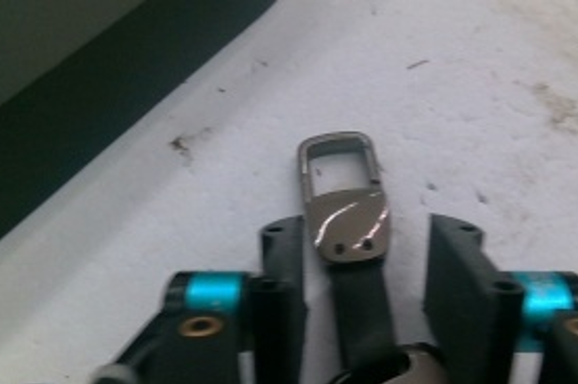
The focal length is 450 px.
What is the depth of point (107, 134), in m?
0.131
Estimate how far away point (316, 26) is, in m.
0.159
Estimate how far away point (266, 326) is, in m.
0.077
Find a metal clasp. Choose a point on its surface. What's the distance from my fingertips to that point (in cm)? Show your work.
Where the fingertips would meet: at (366, 280), depth ≈ 11.4 cm
Metal clasp: at (347, 213), depth ≈ 10.4 cm
Forward = object depth - fingertip depth = 10.4 - 11.4 = -1.0 cm
Right of the fingertips ≈ -0.5 cm
Down from the fingertips ≈ -1.6 cm
Straight-line distance = √(forward² + right² + down²) = √((-1.0)² + (-0.5)² + (-1.6)²) = 2.0 cm
